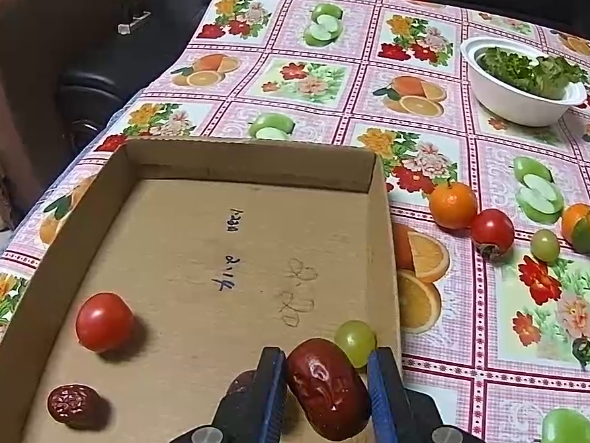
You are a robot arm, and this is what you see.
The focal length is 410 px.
* **required jaw opening for the red date at x=325, y=383:** 1.9 centimetres
* **which farther the cardboard tray at x=149, y=236 or the green grape at x=354, y=338:** the cardboard tray
* **the cardboard tray at x=149, y=236 distance from the red date at x=325, y=383:** 20.7 centimetres
* **the red cherry tomato at x=101, y=326/the red date at x=325, y=383 farther from lens:** the red cherry tomato
